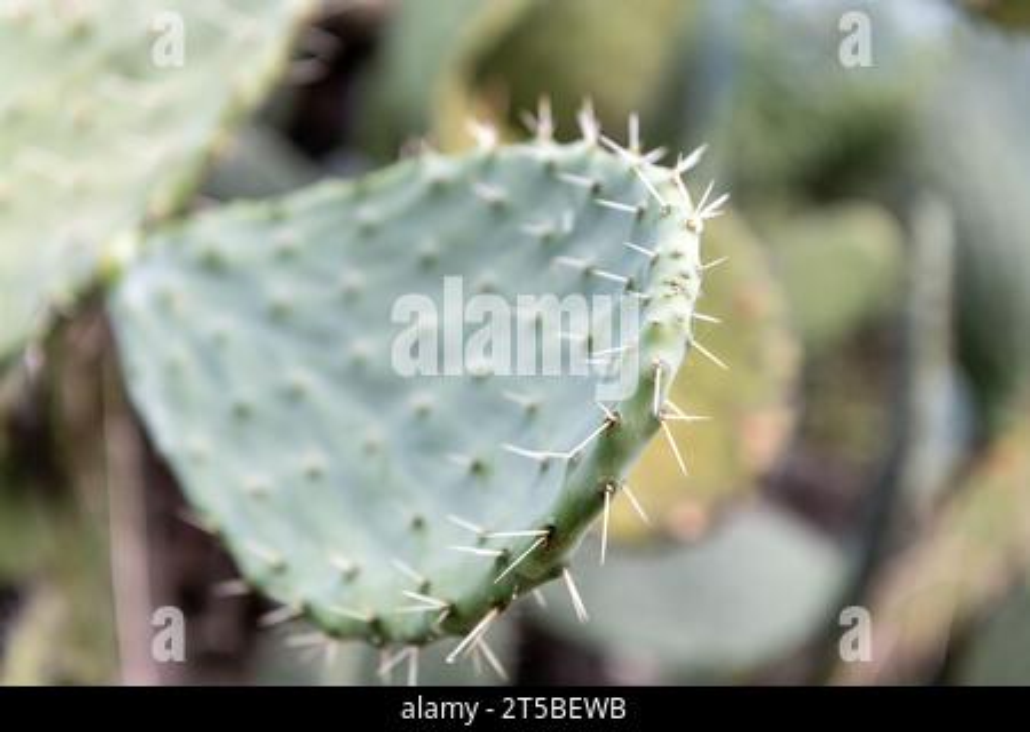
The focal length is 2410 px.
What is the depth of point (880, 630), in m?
1.231
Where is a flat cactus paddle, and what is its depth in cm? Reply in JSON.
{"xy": [381, 431], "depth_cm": 88.6}
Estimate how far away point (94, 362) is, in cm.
115.1
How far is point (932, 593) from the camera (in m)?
1.220
